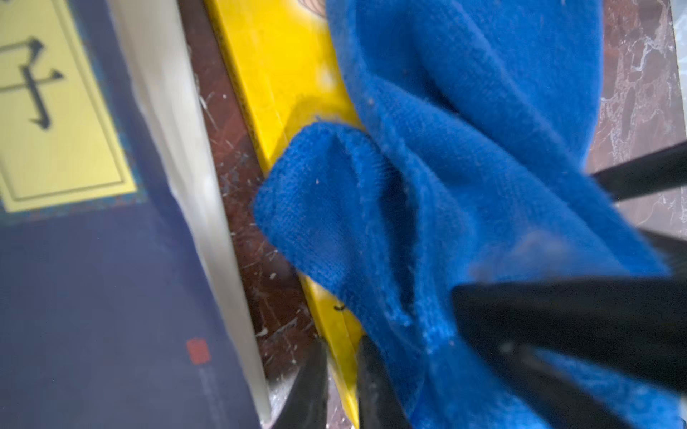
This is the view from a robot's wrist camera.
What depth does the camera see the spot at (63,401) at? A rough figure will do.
6 centimetres.
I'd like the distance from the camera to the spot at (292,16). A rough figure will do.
8 centimetres.
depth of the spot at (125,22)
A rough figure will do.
6 centimetres.
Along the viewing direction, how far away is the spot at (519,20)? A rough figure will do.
10 centimetres.
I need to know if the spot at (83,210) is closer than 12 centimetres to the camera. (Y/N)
Y.
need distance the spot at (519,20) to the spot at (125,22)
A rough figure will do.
14 centimetres.
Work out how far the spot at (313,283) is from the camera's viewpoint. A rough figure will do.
9 centimetres.
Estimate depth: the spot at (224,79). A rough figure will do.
8 centimetres.
